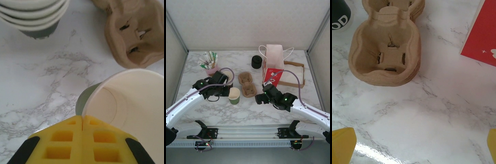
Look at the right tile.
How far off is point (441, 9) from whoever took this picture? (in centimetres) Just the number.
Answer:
26.9
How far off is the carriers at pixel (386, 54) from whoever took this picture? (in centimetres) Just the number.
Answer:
24.0
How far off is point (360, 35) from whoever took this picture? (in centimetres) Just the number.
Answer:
21.2
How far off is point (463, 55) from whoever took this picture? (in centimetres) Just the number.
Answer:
23.6
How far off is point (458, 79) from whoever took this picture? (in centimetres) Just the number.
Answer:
23.0
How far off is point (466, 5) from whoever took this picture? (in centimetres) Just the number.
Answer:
26.2
